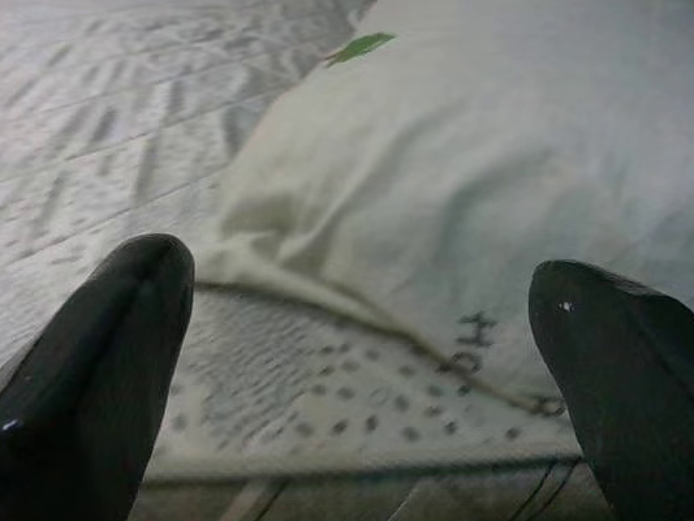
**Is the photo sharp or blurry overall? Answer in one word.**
Blurry

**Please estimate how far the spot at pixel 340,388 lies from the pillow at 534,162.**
Approximately 14.8 centimeters.

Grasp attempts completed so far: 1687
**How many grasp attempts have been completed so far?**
So far, 1687 grasp attempts have been completed.

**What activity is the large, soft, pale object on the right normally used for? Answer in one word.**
Sleeping

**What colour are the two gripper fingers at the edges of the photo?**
The gripper fingers are black.

